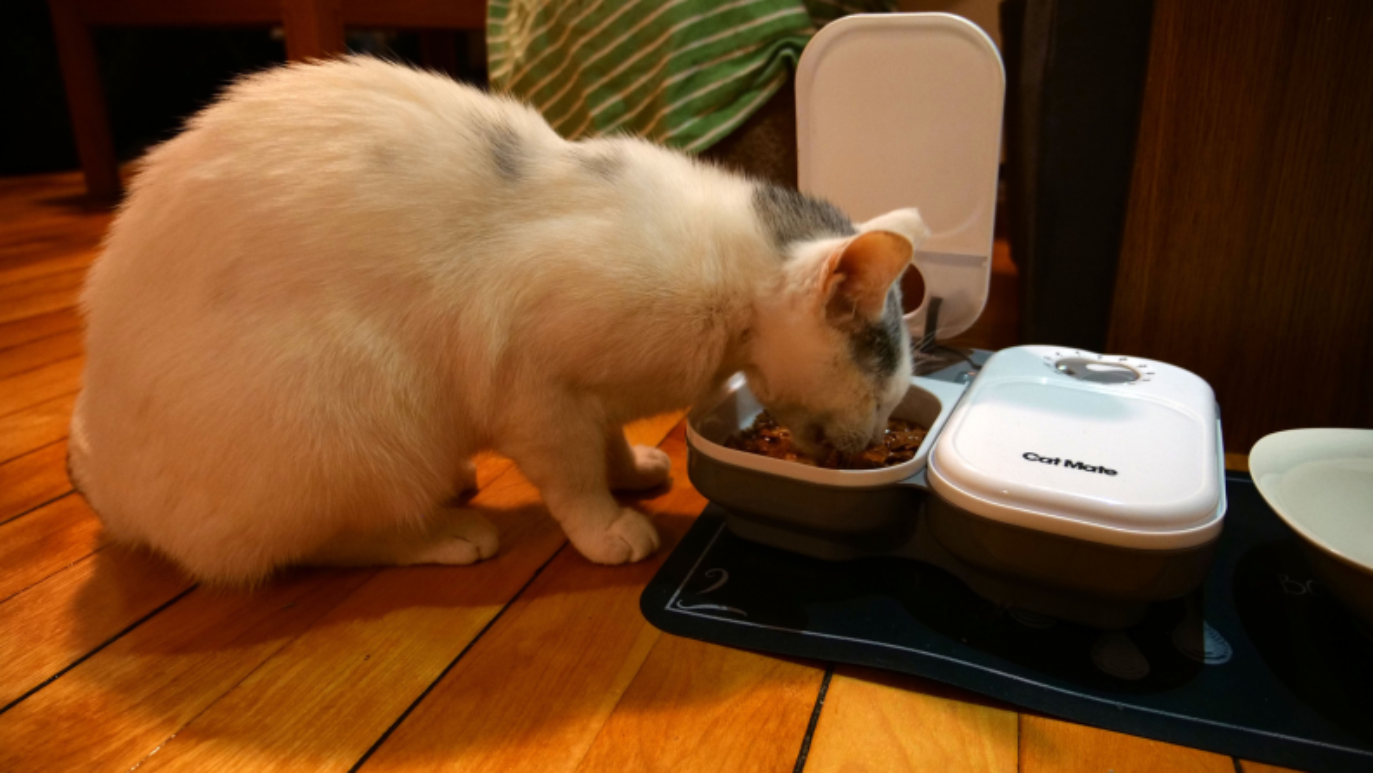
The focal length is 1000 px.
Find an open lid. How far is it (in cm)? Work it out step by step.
Location: (910, 142)
Endpoints: (865, 14), (969, 326)
Apparent size = sqrt((969 - 865)**2 + (326 - 14)**2) = 329 px
True size ~ 22.8 cm
Distance from the camera = focal length * true size / apparent size = 1000 * 22.8 / 329 = 69.3 cm
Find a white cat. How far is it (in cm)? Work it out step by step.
Location: (444, 323)
Endpoints: (91, 350), (895, 288)
Apparent size = sqrt((895 - 91)**2 + (350 - 288)**2) = 806 px
True size ~ 41.5 cm
Distance from the camera = focal length * true size / apparent size = 1000 * 41.5 / 806 = 51.5 cm
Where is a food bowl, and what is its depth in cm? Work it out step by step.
Location: (1004, 482)
Endpoints: (692, 482), (1223, 487)
Apparent size = sqrt((1223 - 692)**2 + (487 - 482)**2) = 531 px
True size ~ 26.4 cm
Distance from the camera = focal length * true size / apparent size = 1000 * 26.4 / 531 = 49.7 cm
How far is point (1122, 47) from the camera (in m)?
0.653
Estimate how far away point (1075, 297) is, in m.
0.715
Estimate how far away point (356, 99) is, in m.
0.527
